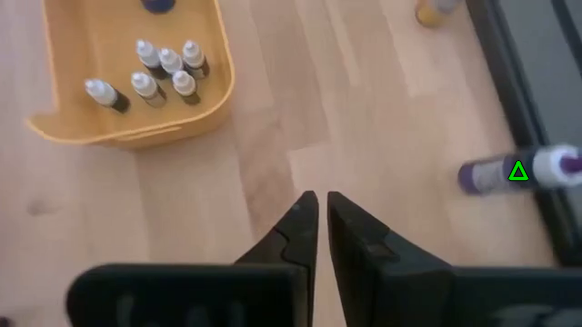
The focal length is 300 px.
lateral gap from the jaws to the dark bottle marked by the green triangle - Right by 17.0 cm.
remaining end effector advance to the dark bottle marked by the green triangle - 11.9 cm.
